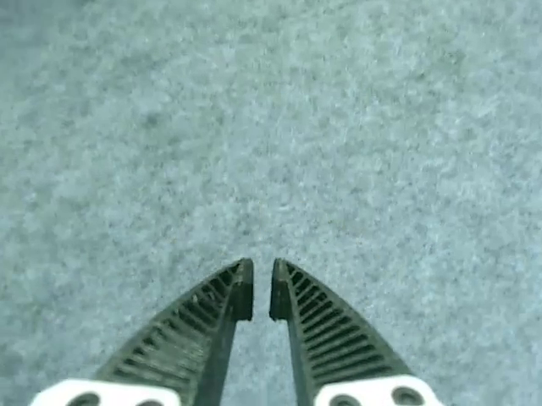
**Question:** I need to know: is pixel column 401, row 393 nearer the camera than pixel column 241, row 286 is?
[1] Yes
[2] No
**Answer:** [1] Yes

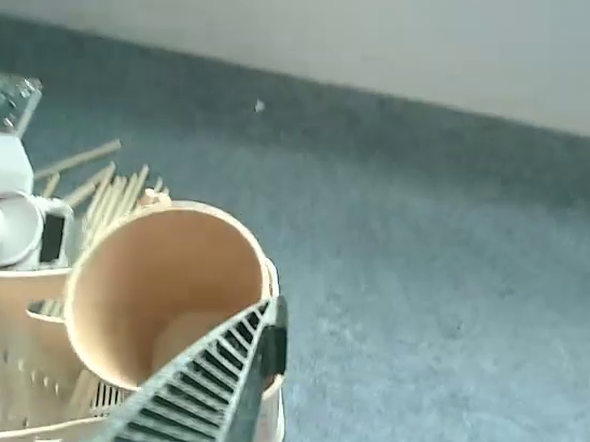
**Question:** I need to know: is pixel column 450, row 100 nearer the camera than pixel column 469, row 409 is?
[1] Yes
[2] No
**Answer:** [2] No

